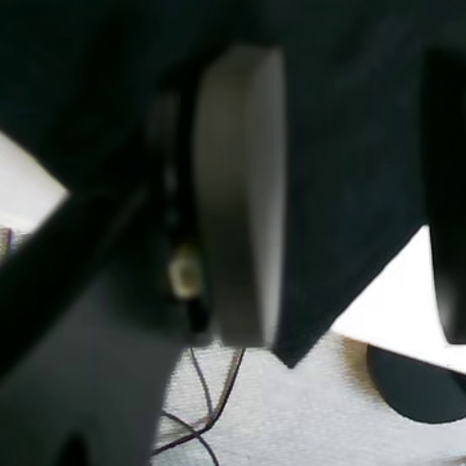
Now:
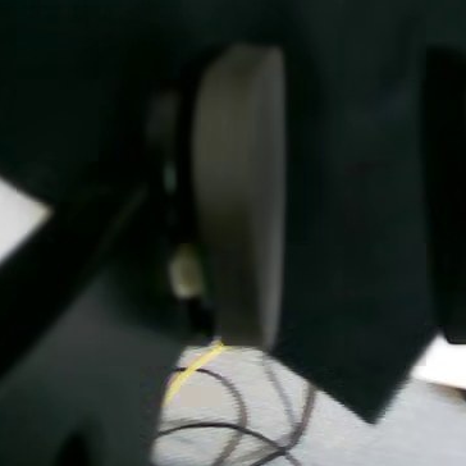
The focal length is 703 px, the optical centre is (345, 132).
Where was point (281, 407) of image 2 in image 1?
[199, 391]
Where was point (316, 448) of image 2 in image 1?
[230, 434]
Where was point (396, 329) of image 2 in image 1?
[337, 283]
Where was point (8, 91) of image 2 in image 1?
[2, 34]
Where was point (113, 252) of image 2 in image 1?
on the gripper
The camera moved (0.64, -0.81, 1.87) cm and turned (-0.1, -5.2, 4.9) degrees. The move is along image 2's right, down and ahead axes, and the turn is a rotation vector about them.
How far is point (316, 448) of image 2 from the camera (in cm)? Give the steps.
Match in image 1: (230, 434)
Lens distortion: small
Corrected for the turn = (230, 434) rotated by (0.1, 5.2, -4.9) degrees = (321, 436)
Parallax in y = 436 - 448 = -12 px
Pixels from centre = 436 - 132 = 304 px
Depth = (focal length * move down - pixels from centre * move ahead) / parallax = (703 * (-0.81) - 304 * 1.87) / (-12) = (-569.43 - 568.48) / (-12) = -1137.91 / (-12) = 94.8 cm
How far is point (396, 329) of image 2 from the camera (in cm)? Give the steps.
Match in image 1: (337, 283)
Lens distortion: small
Corrected for the turn = (337, 283) rotated by (0.1, 5.2, -4.9) degrees = (414, 280)
Parallax in y = 280 - 329 = -49 px
Pixels from centre = 280 - 132 = 148 px
Depth = (focal length * move down - pixels from centre * move ahead) / parallax = (703 * (-0.81) - 148 * 1.87) / (-49) = (-569.43 - 276.76) / (-49) = -846.19 / (-49) = 17.3 cm
